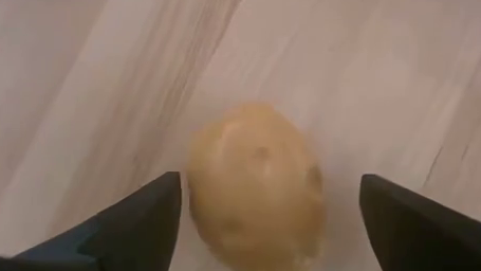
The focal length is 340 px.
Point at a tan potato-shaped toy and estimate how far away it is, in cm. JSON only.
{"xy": [255, 178], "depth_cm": 9.3}
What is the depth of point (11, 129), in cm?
13.1
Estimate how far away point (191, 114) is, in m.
0.132
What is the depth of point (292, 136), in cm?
10.1
